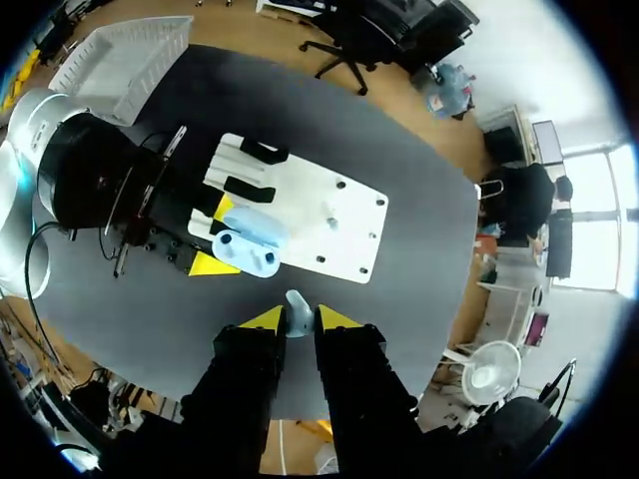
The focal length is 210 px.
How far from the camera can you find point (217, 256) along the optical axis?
0.135 meters

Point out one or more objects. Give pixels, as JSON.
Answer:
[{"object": "tiny earbud", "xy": [297, 302]}]

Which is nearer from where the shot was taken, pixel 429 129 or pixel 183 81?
pixel 183 81

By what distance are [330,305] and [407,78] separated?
210.0 centimetres

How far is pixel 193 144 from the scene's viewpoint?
0.880ft

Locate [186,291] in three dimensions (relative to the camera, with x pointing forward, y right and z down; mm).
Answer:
(263, -177, 86)

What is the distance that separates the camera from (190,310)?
0.863 ft

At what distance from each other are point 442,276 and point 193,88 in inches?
25.62

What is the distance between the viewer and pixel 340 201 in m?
0.332

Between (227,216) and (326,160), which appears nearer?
(227,216)

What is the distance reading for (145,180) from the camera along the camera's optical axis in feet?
0.376

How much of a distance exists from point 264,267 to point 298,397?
334mm

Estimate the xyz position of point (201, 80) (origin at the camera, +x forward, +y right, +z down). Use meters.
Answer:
(0.267, -0.189, -0.271)

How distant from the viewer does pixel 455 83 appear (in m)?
1.130

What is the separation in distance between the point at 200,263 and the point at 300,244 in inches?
7.33

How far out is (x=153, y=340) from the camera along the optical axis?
9.41 inches

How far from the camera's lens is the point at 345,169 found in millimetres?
343

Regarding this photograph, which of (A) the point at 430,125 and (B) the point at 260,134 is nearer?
(B) the point at 260,134
